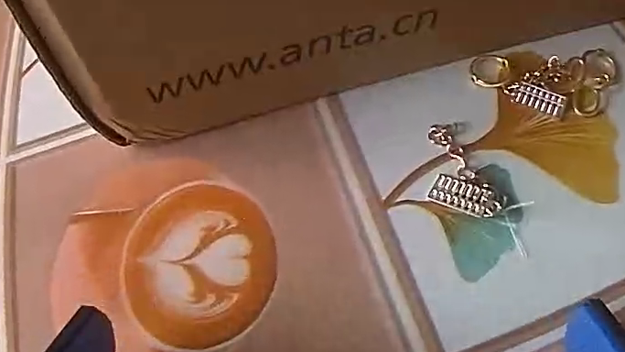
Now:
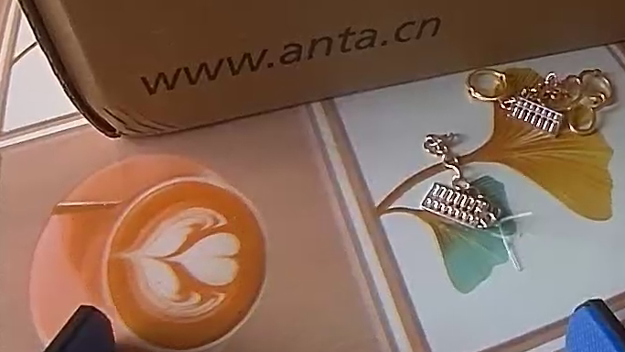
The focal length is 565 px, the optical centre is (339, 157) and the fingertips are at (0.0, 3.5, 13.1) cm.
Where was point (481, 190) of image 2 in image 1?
[487, 178]
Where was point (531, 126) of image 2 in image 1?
[535, 111]
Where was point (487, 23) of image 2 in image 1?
[483, 12]
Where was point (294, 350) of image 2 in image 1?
[307, 345]
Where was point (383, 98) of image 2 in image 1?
[387, 91]
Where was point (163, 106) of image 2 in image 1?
[169, 113]
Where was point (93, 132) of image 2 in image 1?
[104, 141]
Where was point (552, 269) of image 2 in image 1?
[559, 255]
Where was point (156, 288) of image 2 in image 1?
[173, 291]
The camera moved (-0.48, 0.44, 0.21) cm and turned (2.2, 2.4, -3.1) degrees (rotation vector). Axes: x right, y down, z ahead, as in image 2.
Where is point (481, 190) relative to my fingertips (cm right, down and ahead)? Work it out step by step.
Same point in image 1: (487, 178)
Lens distortion: small
Without the rotation = (487, 178) rotated by (-2.2, -2.4, 3.1) degrees = (460, 207)
Shift in x = 460 − 481 = -21 px
Pixels from centre = 460 − 339 = 121 px
Depth = (focal length × move right − pixels from centre × move ahead) / shift = (565 × (-0.48) − 121 × 0.21) / (-21) = (-271.2 − 25.41) / (-21) = -296.61 / (-21) = 14.1 cm
Right of the camera = (x − centre x) × depth / focal length = (481 − 339) × 14.1 / 565 = 3.5 cm
Down from the camera = (y − centre y) × depth / focal length = (190 − 157) × 14.1 / 565 = 0.8 cm
From the fingertips = (right, down, depth) − fingertips = (3.5, 0.8, 14.1) − (0.0, 3.5, 13.1) = (3.5, -2.7, 1.0) cm
Is that point where the fingertips would close? no
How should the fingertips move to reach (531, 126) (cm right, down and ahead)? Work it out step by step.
Same point in image 1: (535, 111)
Lens distortion: small
Without the rotation = (535, 111) rotated by (-2.2, -2.4, 3.1) degrees = (510, 143)
Shift in x = 510 − 531 = -21 px
Pixels from centre = 510 − 339 = 171 px
Depth = (focal length × move right − pixels from centre × move ahead) / shift = (565 × (-0.48) − 171 × 0.21) / (-21) = (-271.2 − 35.91) / (-21) = -307.11 / (-21) = 14.6 cm
Right of the camera ≈ 5.2 cm
Down from the camera ≈ -0.8 cm
From the fingertips = (right, down, depth) − fingertips = (5.2, -0.8, 14.6) − (0.0, 3.5, 13.1) = (5.2, -4.3, 1.5) cm
Is that point where the fingertips would close? no
